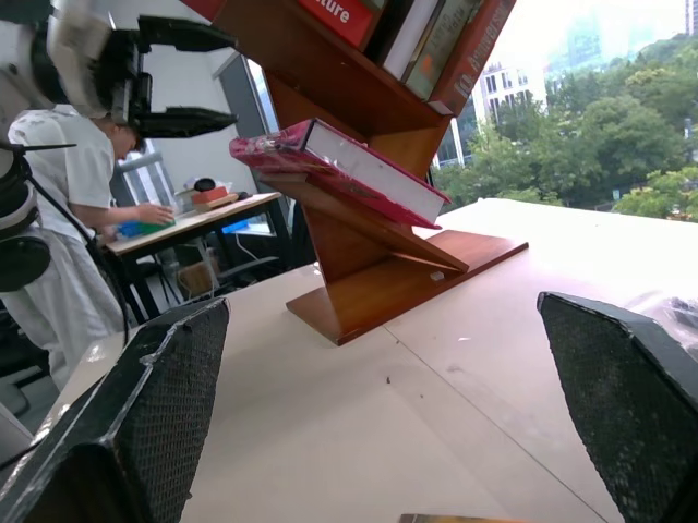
Question: i need the depth for the point at [349, 163]
Round it.
Answer: 36 cm.

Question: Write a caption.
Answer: A robot's gripper faces a wooden bookshelf on a white table beside a window, while a person works in the background.

Question: What's the depth to the spot at [418, 199]? Round it.
Answer: 39 cm.

Question: How far is the spot at [69, 85] from where the picture was taken? Round it.
Answer: 34 cm.

Question: How far apart, point to point, are the point at [349, 163] and the spot at [420, 364]? Round it.
Answer: 18 cm.

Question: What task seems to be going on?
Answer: Handling or shelving books

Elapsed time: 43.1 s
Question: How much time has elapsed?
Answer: The elapsed time is 43.1 s.

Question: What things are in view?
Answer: In view are a wooden bookshelf with books, a white table, black gripper fingers, another robotic gripper, a person in white at a desk, and a window with trees outside.

